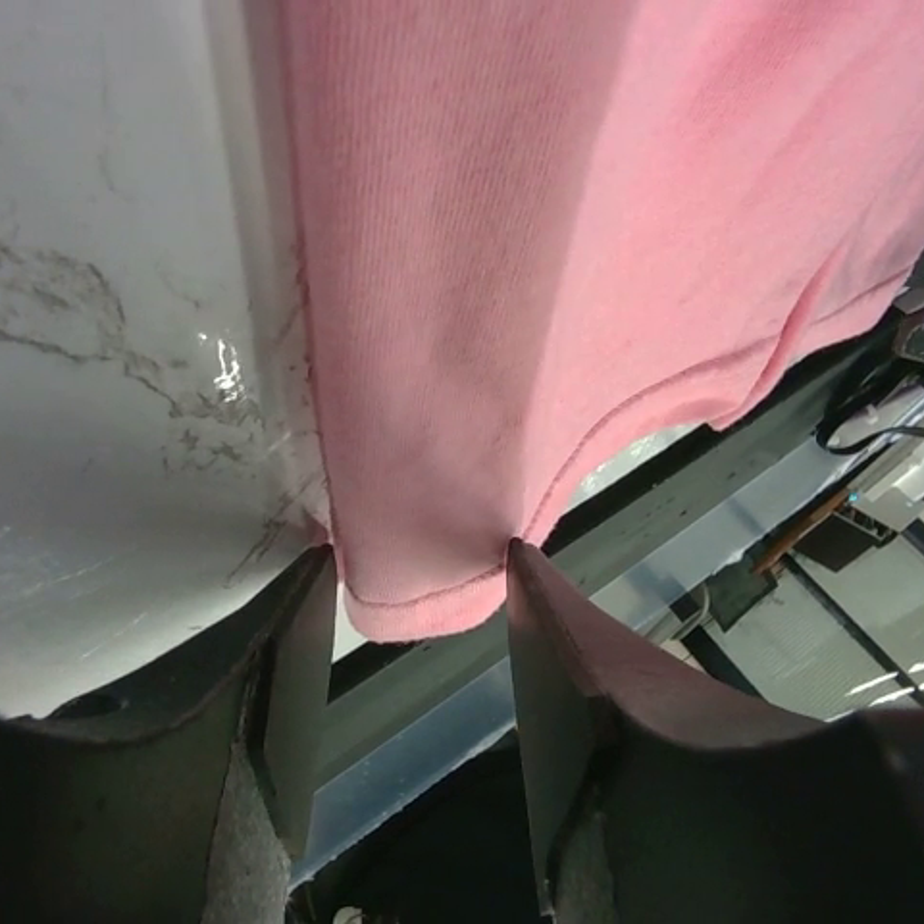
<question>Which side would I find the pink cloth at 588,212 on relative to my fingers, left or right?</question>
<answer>Right</answer>
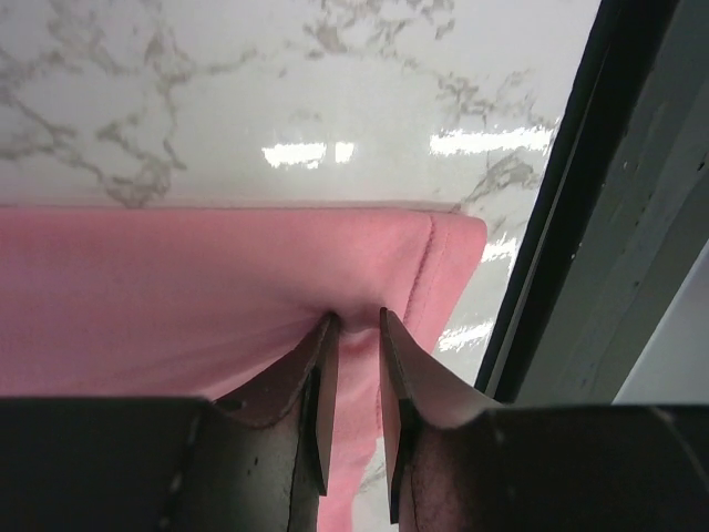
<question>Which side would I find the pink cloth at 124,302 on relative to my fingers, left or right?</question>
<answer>Left</answer>
